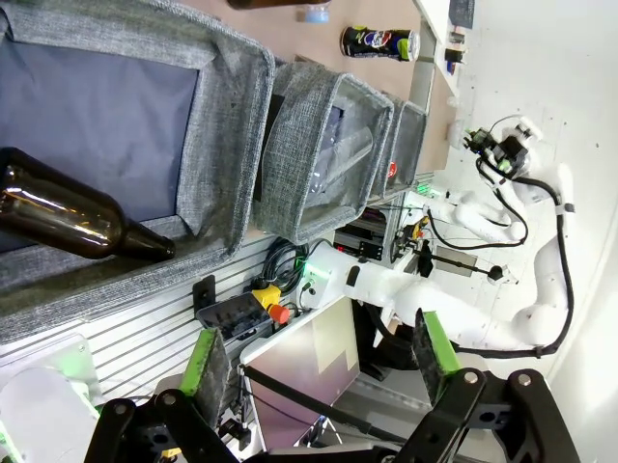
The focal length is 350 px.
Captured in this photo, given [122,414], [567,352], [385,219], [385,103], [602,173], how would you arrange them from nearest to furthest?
[122,414]
[385,103]
[385,219]
[602,173]
[567,352]

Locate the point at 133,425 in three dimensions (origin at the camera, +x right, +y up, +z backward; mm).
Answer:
(-52, -56, -84)

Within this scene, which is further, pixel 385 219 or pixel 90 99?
pixel 385 219

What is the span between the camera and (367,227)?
89.95 inches

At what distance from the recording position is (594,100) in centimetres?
240.4

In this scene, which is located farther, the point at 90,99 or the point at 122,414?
the point at 90,99

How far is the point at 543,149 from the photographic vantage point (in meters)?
2.894

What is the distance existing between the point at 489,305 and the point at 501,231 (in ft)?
6.940

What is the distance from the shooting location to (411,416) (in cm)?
359.4

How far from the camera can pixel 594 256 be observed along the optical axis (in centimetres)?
276.8

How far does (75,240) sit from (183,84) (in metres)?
0.182

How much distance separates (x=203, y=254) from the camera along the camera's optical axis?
332 millimetres

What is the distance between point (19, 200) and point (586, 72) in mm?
3941

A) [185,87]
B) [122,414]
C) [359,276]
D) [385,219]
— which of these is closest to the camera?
[122,414]

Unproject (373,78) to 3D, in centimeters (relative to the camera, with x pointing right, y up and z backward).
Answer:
(14.3, 35.5, -72.1)

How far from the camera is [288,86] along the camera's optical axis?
37.9 cm

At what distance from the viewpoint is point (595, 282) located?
9.208 ft

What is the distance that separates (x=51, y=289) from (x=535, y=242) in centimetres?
384.7

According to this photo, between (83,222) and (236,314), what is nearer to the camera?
(83,222)

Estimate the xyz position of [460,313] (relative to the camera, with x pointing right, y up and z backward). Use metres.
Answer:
(0.378, -0.191, -0.807)

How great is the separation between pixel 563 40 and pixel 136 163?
3.804 metres

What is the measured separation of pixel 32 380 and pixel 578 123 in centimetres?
399.8

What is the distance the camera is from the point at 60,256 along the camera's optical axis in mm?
246
